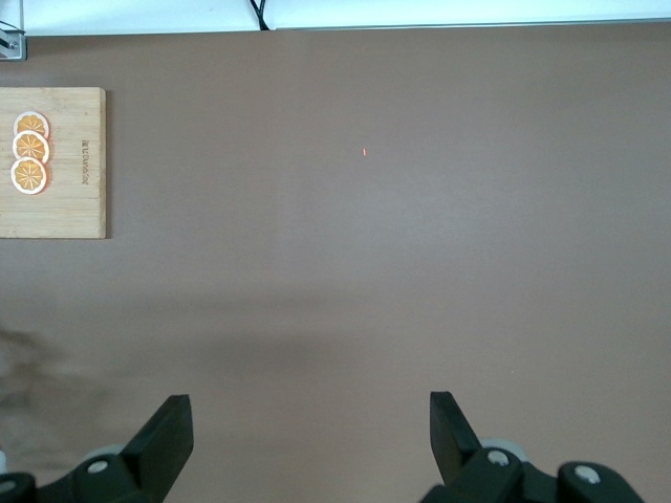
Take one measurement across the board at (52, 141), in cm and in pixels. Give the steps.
Physical span ≈ 23.4 cm
Opposite edges: (52, 88), (52, 237)
Apparent span = 237 − 88 = 149 px
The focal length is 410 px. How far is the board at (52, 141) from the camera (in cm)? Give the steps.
Distance = focal length × physical span ÷ apparent span = 410 × 23.4 ÷ 149 = 64.4 cm
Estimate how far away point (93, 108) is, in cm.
63.0
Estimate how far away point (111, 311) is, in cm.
64.8
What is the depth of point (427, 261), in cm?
62.8
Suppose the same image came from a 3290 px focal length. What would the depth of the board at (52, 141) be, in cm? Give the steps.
Distance = focal length × physical span ÷ apparent span = 3290 × 23.4 ÷ 149 = 516.7 cm
